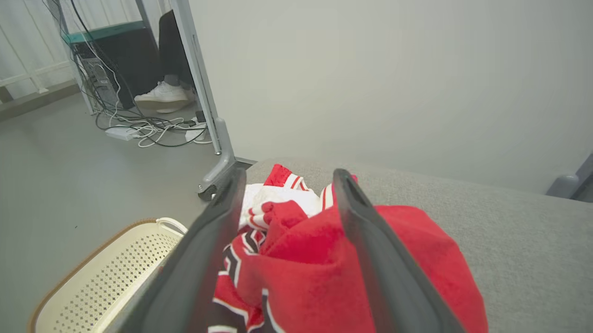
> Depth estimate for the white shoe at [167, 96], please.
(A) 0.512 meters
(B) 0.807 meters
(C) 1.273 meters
C
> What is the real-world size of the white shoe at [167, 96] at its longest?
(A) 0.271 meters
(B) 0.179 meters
A
